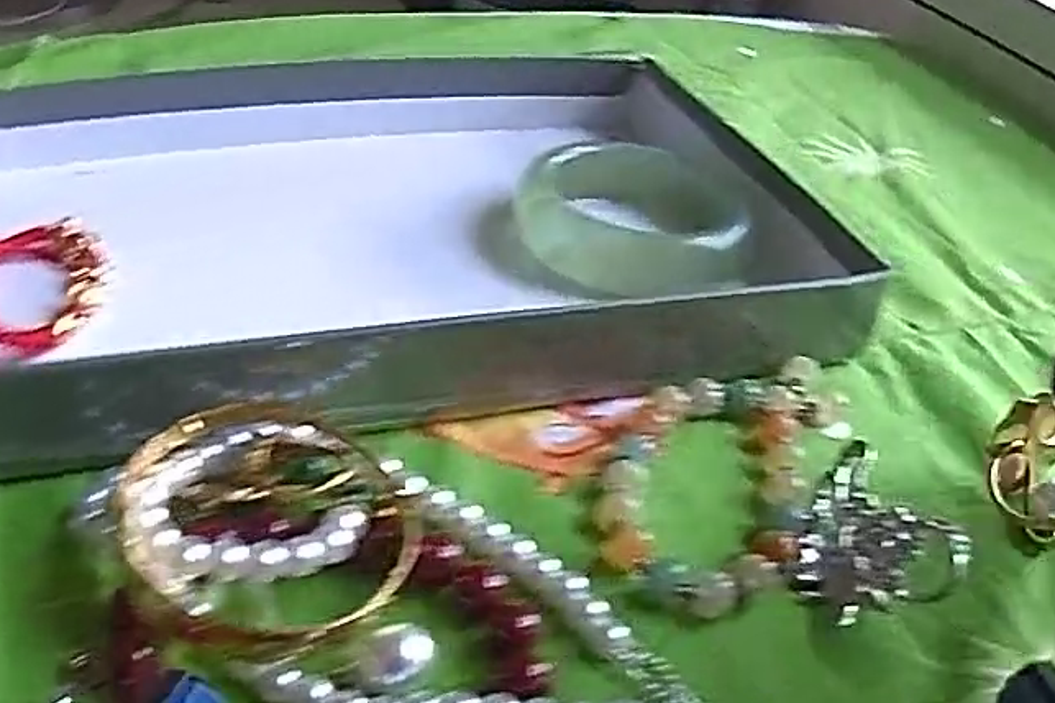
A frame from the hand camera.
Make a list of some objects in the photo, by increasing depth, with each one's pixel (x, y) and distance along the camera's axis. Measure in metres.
1. gold ring-shaped jewelry: [225, 457], 0.208 m
2. silver brooch: [857, 551], 0.242 m
3. green gem jewelry: [773, 414], 0.273 m
4. green jade bangle: [601, 217], 0.349 m

